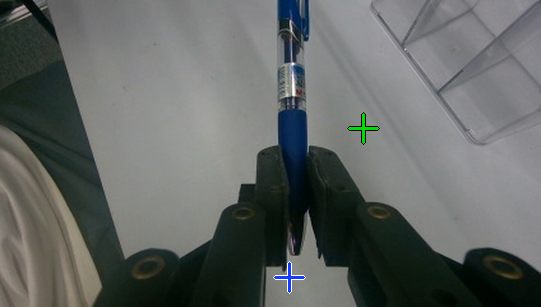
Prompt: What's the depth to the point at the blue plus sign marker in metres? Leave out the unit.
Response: 0.169

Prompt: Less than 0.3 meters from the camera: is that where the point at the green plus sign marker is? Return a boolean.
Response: true

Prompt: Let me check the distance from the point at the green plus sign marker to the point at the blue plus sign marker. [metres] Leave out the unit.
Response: 0.106

